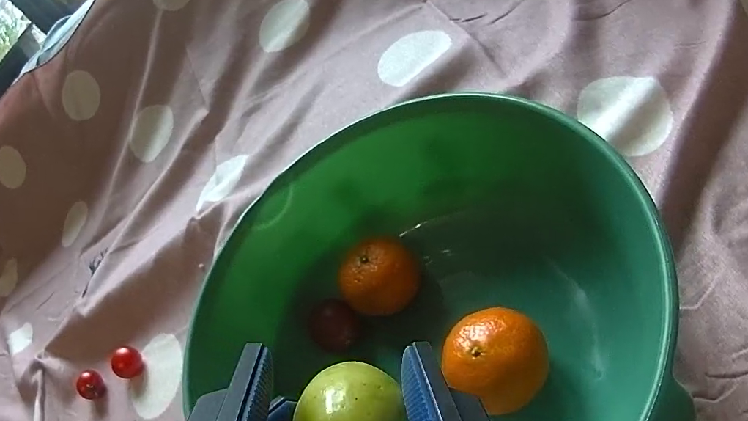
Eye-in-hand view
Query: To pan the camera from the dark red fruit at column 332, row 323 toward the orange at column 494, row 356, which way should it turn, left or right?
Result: right
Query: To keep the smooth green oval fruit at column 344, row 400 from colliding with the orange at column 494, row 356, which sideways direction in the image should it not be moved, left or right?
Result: right
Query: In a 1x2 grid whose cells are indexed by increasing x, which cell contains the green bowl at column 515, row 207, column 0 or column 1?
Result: column 1
